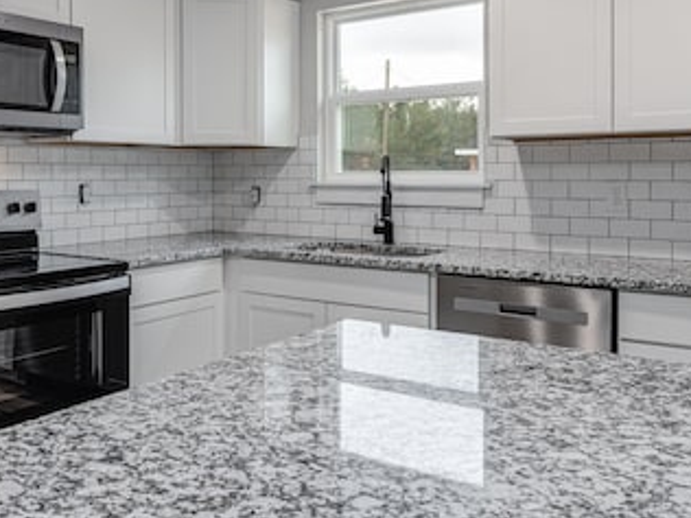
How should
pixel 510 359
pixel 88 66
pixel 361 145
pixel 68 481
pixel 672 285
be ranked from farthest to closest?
pixel 361 145
pixel 88 66
pixel 672 285
pixel 510 359
pixel 68 481

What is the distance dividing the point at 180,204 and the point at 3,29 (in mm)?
1633

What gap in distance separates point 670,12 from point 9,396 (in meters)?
2.62

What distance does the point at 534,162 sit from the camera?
352 cm

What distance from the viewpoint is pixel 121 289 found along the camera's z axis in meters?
2.94

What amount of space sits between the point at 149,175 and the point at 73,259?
1133mm

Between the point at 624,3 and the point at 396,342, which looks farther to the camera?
the point at 624,3

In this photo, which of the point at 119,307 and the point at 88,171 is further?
the point at 88,171

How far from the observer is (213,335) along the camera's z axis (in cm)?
358

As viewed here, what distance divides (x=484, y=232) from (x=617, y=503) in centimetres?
291

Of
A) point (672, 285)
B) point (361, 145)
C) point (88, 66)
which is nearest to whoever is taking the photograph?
point (672, 285)

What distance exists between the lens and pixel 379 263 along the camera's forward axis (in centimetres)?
319

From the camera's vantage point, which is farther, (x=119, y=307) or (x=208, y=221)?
(x=208, y=221)

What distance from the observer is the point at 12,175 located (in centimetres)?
328

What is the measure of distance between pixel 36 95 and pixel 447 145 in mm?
1893

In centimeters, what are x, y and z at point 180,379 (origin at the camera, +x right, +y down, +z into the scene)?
(-25, 18, 120)

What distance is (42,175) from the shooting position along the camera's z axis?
3.43 metres

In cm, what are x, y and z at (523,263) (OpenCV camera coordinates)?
(67, 1, 309)

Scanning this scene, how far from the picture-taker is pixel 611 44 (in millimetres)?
2982

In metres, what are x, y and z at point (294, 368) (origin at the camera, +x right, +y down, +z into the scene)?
(-0.08, 0.17, 1.27)

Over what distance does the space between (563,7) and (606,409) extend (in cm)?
233

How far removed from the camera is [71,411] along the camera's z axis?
1.03m

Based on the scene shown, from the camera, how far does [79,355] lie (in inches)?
110
